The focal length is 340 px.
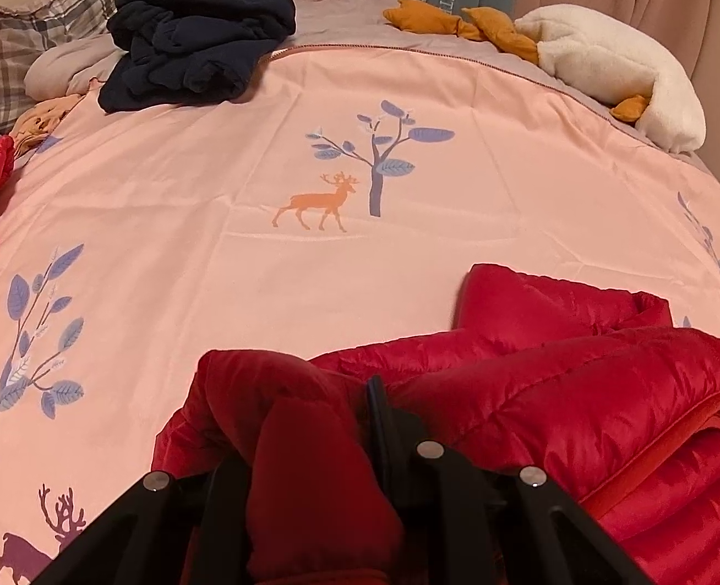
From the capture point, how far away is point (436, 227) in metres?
0.264

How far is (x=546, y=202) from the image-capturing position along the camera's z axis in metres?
0.310

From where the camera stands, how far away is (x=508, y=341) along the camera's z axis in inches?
6.85

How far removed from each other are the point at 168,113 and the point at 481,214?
407 millimetres

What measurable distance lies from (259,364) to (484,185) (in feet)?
0.955

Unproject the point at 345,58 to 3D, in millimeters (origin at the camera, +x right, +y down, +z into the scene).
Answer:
(-15, -325, 391)

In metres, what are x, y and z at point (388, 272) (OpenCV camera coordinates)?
(0.019, -0.014, 0.232)

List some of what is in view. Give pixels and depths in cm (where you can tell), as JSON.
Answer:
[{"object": "red puffer jacket", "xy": [593, 401]}, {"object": "pink bedspread", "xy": [235, 219], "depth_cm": 24.8}, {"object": "dark navy garment", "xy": [196, 49], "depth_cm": 32.3}]

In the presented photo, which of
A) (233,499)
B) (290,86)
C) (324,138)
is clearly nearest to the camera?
(233,499)

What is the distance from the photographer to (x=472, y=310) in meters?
0.191

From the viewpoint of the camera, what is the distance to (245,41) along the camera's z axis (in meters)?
0.347

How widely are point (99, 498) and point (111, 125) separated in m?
0.447

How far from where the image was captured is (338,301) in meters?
0.213

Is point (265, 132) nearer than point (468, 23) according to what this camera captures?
Yes

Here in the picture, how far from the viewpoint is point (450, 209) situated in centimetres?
27.9

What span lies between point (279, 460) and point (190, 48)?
48.3 centimetres

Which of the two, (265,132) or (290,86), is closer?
(265,132)

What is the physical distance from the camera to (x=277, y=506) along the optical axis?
5.9cm
